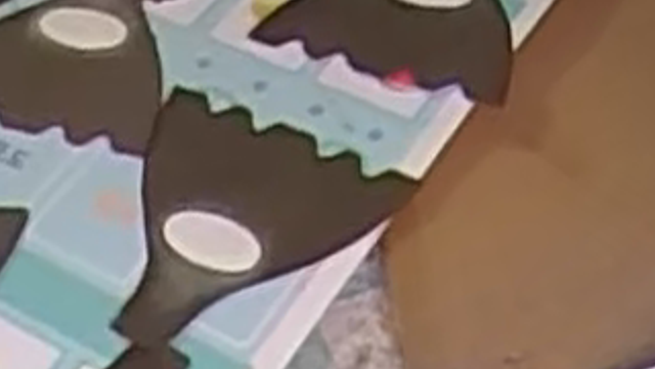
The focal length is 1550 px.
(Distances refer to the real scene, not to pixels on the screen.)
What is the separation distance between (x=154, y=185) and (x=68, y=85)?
8.9 centimetres

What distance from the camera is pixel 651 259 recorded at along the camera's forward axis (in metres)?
0.74

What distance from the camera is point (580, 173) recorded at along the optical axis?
30.41 inches

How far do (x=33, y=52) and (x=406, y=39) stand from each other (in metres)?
0.21

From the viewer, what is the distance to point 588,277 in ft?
2.38

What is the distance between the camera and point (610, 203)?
0.76 metres

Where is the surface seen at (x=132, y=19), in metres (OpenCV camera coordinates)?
(-0.108, -0.091, 0.859)

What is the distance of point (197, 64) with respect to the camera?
2.707 feet

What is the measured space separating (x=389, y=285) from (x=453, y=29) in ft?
0.53

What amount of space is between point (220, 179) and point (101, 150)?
0.07 metres

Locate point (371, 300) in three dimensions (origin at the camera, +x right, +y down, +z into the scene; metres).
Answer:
(0.021, 0.054, 0.731)

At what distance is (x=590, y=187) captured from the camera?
0.77m

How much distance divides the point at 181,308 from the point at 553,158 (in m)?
0.20

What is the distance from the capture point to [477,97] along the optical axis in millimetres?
790

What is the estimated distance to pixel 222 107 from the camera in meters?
0.81

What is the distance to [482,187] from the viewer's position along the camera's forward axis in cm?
76.1

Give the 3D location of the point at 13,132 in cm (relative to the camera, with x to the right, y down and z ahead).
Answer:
(-16.5, -2.8, 81.7)

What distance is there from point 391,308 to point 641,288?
0.385 feet

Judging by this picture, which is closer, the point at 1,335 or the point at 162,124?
the point at 1,335

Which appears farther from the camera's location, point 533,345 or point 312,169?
point 312,169
